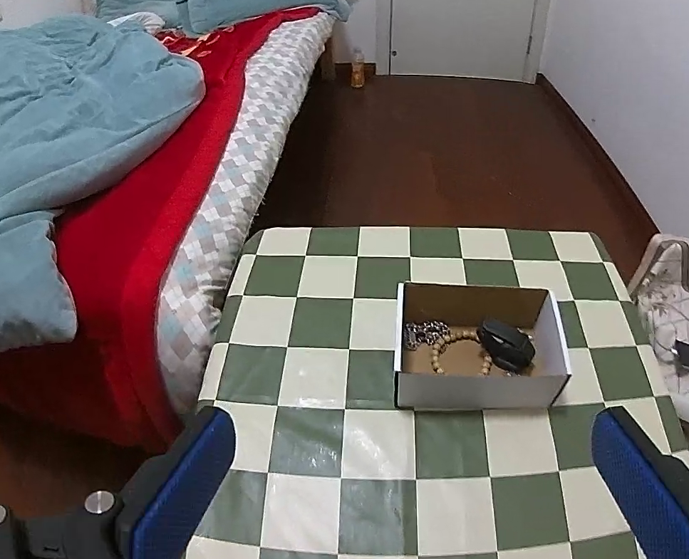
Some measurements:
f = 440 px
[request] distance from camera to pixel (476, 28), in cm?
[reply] Depth: 200.0 cm.
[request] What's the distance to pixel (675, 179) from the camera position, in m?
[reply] The depth is 1.037 m.
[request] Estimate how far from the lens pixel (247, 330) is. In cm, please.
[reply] Somewhere near 53.7 cm.
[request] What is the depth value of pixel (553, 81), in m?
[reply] The camera is 1.955 m from pixel (553, 81).
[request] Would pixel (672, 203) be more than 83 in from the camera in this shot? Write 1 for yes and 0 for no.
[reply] 0
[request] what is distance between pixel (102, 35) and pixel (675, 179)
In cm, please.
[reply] About 183.3 cm, straight-line.
